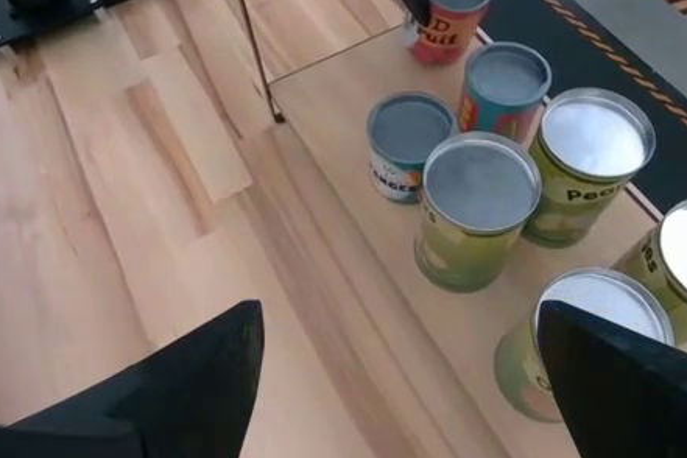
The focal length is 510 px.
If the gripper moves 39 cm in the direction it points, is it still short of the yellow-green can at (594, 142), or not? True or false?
false

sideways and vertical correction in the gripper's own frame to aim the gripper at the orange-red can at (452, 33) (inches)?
The gripper should go 2.4 in right and 2.5 in up.

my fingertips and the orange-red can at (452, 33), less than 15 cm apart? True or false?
false

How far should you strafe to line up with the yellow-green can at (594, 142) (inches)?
5.2 in right or so.

